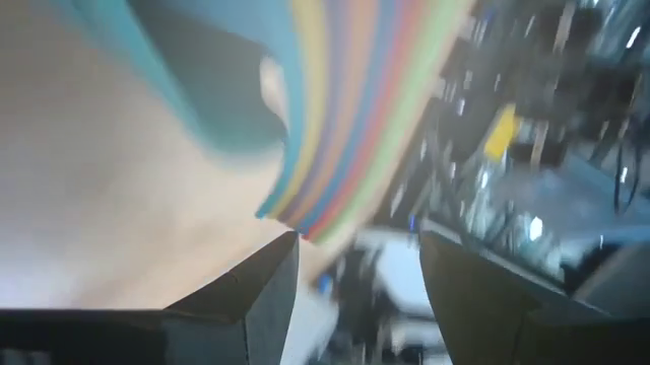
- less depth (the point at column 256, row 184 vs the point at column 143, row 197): The point at column 143, row 197
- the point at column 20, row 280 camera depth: 12 cm
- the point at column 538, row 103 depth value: 39 cm
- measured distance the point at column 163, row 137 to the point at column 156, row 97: 2 cm
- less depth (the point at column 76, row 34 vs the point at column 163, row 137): The point at column 76, row 34
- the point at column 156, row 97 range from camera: 13 cm
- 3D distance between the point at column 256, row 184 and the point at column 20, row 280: 15 cm
